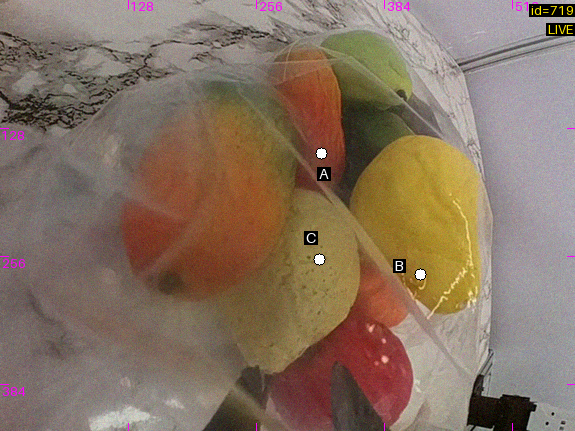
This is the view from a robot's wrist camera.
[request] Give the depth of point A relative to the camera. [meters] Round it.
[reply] 0.15 m
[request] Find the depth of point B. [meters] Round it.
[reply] 0.14 m
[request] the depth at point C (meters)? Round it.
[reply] 0.12 m
